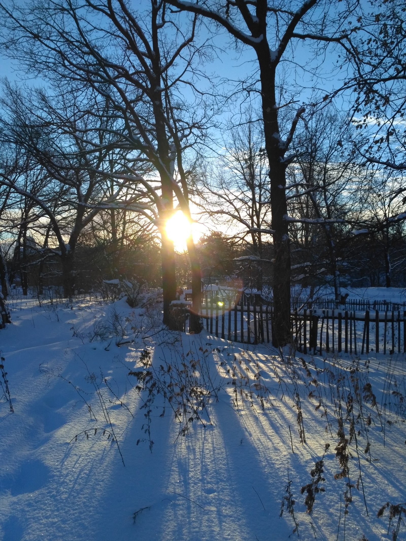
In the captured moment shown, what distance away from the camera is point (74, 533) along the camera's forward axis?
2.35m

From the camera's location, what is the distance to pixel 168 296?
1116cm

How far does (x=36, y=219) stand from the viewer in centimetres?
1877

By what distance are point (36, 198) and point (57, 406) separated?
1392 centimetres

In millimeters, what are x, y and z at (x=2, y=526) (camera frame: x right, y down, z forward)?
(-1398, 1782, 2430)

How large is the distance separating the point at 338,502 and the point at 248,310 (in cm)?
746

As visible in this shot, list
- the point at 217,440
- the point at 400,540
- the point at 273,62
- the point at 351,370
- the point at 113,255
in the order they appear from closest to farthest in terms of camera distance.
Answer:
1. the point at 400,540
2. the point at 217,440
3. the point at 351,370
4. the point at 273,62
5. the point at 113,255

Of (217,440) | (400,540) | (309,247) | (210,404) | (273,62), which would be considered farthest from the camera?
(309,247)

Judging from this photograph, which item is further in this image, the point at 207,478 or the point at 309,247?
the point at 309,247

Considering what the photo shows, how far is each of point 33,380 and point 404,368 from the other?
763cm

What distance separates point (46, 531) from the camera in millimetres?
2373

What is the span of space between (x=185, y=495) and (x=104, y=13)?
430 inches

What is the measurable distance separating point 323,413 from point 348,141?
425cm

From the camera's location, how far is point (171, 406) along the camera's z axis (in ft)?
13.8

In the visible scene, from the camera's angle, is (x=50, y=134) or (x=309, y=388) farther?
(x=50, y=134)

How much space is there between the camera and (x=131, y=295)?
16.3 meters

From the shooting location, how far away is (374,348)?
11430mm

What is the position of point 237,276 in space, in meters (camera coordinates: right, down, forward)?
(1.12, 0.18, 11.42)

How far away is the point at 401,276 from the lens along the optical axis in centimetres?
4534

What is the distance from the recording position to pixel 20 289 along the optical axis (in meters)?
37.6

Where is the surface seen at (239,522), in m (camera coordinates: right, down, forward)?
(0.25, 1.75, 2.42)

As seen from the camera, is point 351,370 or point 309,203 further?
point 309,203

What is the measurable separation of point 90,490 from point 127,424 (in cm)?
120
